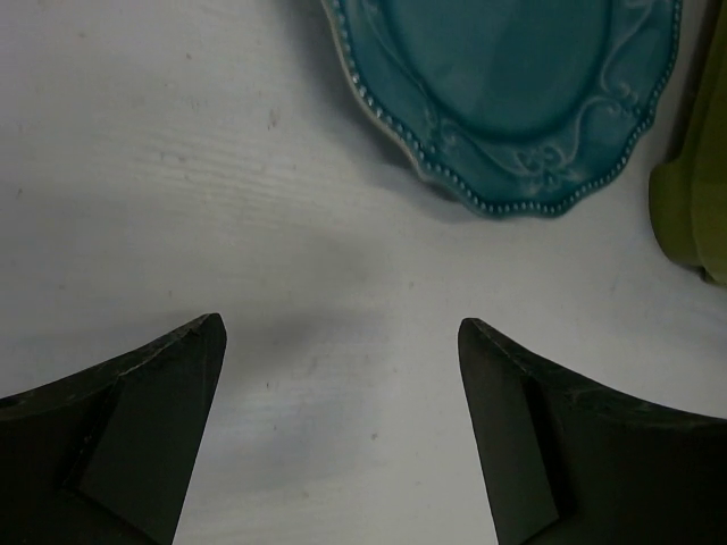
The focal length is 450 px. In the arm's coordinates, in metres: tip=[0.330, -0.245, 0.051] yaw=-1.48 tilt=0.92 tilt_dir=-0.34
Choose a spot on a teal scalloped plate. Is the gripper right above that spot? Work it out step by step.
Teal scalloped plate: at (518, 102)
Where the gripper would land: (303, 313)
Offset right in the image ~ 0.101 m
Offset up in the image ~ 0.093 m
Image right, in the arm's axes = (cos(yaw), sin(yaw)) = (cos(-1.48), sin(-1.48)) = (0.091, -0.996)
Image up, in the arm's axes = (-sin(yaw), cos(yaw)) = (0.996, 0.091)
Move = offset right * image right + offset up * image up = 0.101 * (0.091, -0.996) + 0.093 * (0.996, 0.091) = (0.102, -0.092) m
Target = tip + move = (0.330, -0.245) + (0.102, -0.092) = (0.432, -0.337) m
Distance to move = sqrt(0.102**2 + (-0.092)**2) = 0.137 m
Lined up (within 0.02 m)? 0.137 >= 0.02, so no
